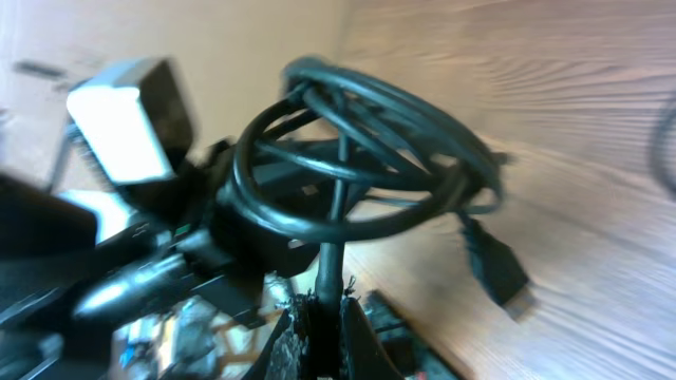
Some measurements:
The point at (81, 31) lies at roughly 66.6 centimetres from the camera.
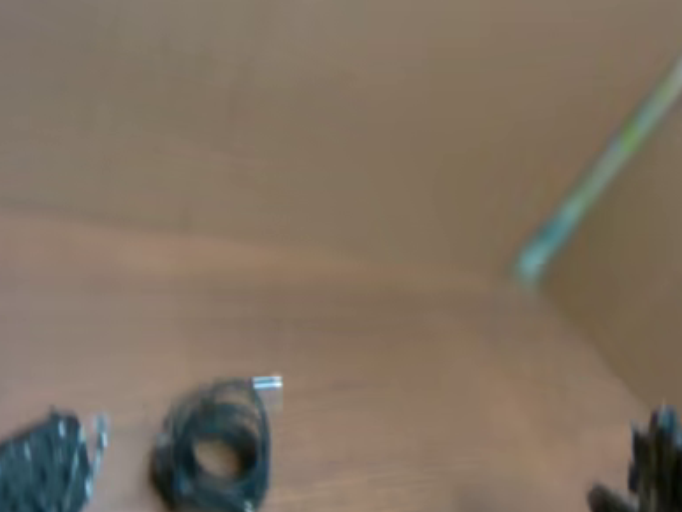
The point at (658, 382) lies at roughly 96.4 centimetres from the camera.
